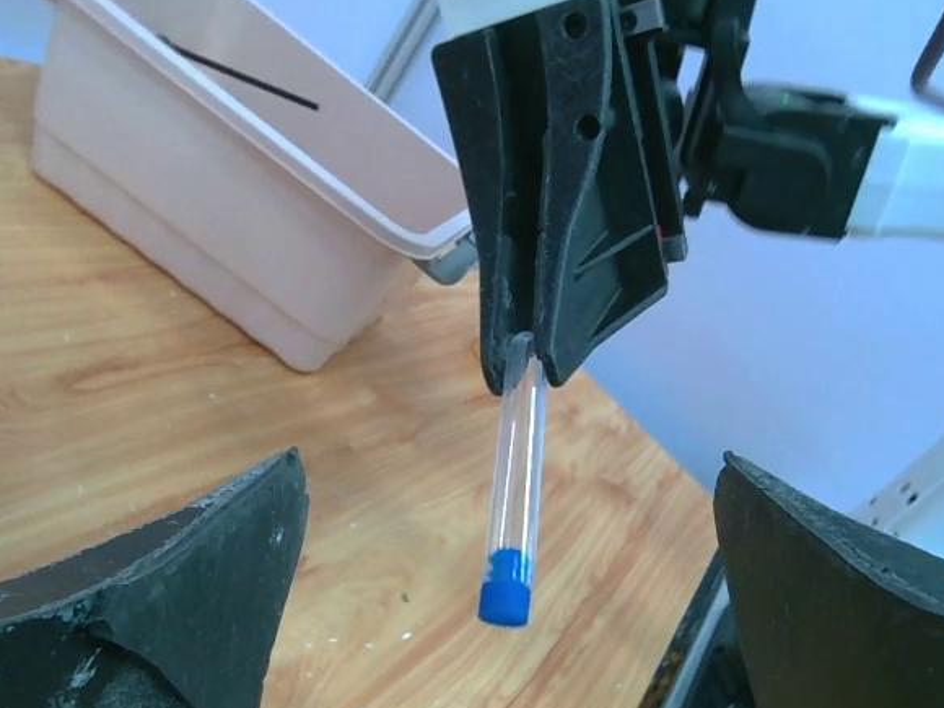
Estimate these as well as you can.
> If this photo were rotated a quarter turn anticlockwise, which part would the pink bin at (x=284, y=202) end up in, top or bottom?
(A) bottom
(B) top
(A)
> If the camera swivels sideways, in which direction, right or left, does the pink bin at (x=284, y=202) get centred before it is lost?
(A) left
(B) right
(A)
